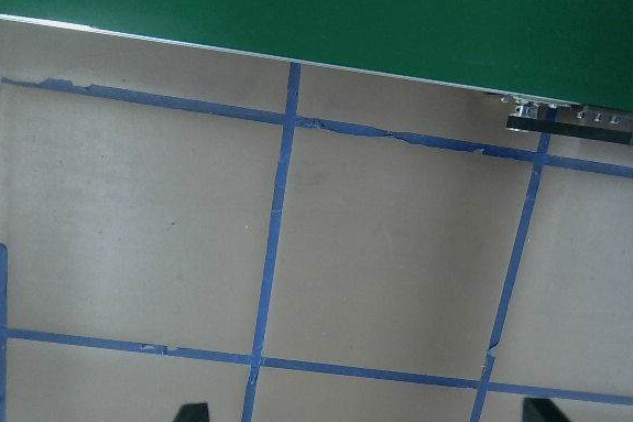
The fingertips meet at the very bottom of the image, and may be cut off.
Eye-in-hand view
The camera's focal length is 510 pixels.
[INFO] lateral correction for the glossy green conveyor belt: right
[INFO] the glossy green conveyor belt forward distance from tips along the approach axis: 242mm
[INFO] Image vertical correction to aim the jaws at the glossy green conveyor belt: up
